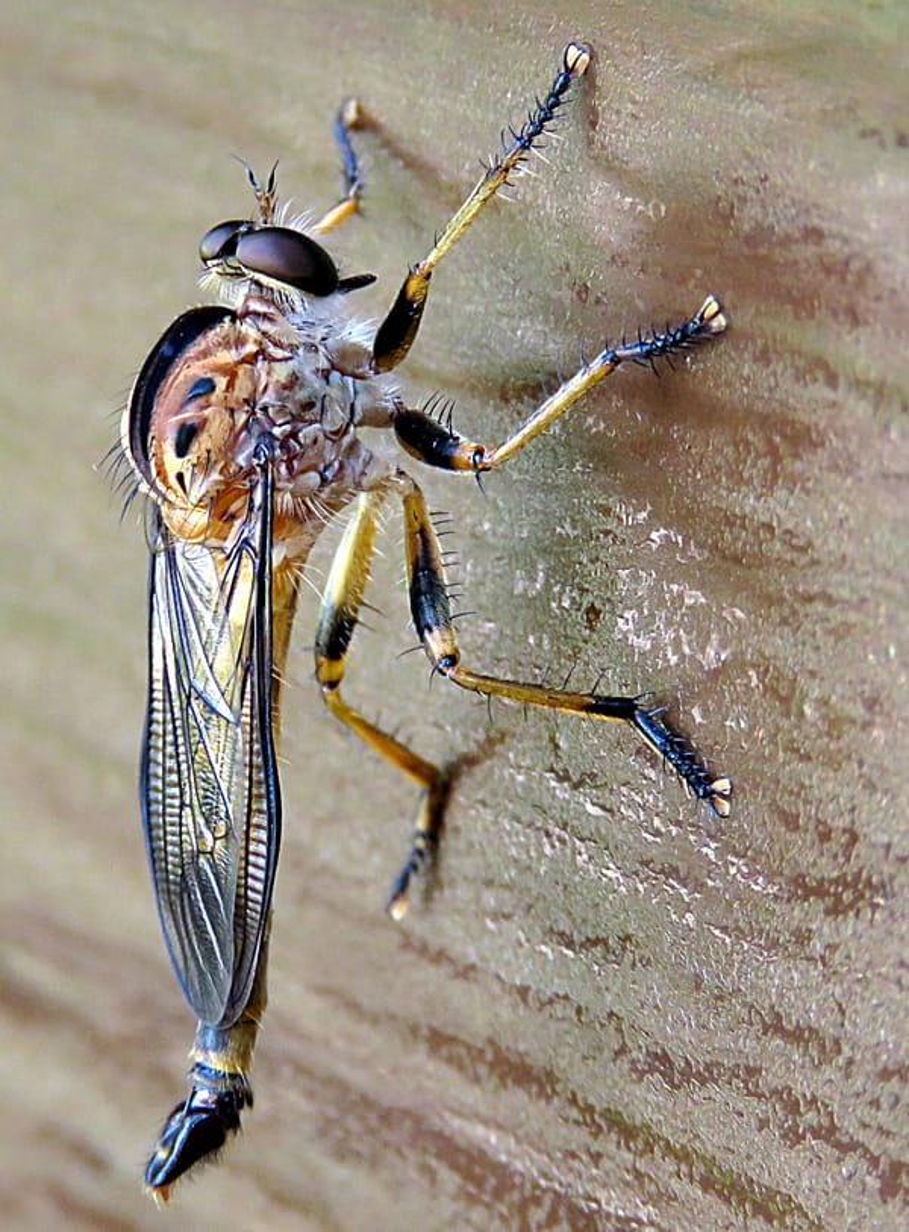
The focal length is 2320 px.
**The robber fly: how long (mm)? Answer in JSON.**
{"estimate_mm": 22}

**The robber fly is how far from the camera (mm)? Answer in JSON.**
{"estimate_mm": 46}

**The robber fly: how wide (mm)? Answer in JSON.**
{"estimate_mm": 13}

